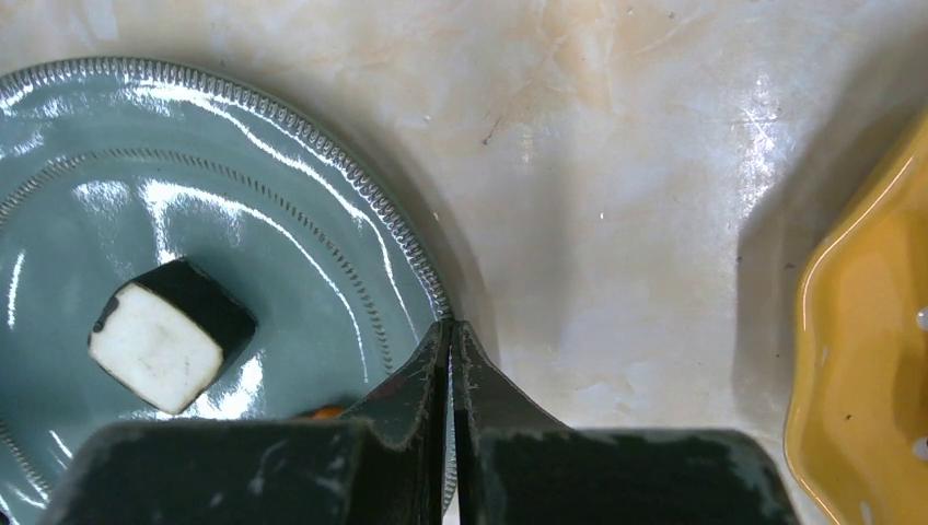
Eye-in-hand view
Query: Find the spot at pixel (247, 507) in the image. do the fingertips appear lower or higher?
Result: In the image, the fingertips appear higher than the spot at pixel (247, 507).
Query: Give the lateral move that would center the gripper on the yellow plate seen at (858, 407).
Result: From here, 11.0 cm to the right.
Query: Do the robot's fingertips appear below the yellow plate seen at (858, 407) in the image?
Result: No.
